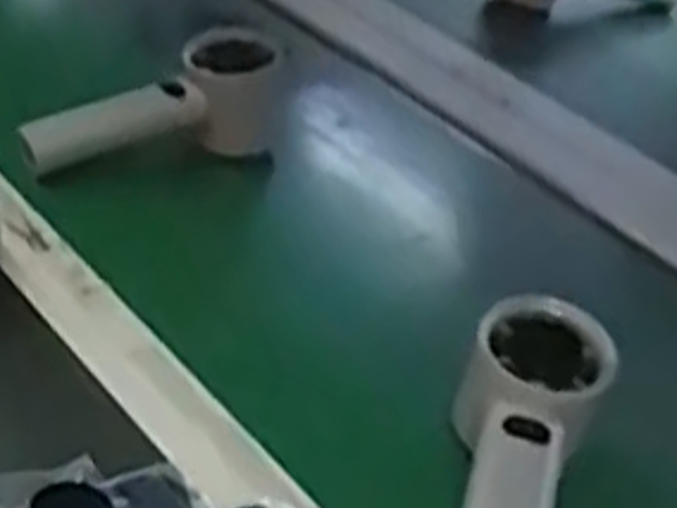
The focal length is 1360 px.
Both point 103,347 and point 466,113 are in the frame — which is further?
point 466,113

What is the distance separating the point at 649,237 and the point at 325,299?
32.5 centimetres

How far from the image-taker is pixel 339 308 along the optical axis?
94.4cm

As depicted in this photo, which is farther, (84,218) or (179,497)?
(84,218)

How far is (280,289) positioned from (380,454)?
20.3 centimetres

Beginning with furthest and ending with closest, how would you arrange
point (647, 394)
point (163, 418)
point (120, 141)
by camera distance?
point (647, 394)
point (120, 141)
point (163, 418)

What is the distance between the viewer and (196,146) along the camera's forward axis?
80.0 cm

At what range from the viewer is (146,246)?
0.827m

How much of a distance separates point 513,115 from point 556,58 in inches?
6.33

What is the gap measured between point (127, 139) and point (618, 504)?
66.6cm

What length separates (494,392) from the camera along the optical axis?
1.860 feet

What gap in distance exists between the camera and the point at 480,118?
1.026 metres

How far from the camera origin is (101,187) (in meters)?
0.778

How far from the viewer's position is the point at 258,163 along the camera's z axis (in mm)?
833

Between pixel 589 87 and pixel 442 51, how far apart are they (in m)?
0.232

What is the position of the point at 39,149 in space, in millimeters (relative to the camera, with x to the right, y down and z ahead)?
(-163, -58, 730)

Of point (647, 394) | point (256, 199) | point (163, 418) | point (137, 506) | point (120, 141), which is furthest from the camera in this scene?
point (647, 394)

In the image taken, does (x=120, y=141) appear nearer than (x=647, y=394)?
Yes

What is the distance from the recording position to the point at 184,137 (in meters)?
0.793

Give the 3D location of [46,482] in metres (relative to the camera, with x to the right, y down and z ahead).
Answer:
(-0.105, 0.082, 0.477)

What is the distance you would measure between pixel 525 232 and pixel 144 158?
41.2cm

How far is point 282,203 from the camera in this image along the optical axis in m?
0.858

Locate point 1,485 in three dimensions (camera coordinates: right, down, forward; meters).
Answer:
(-0.118, 0.081, 0.465)
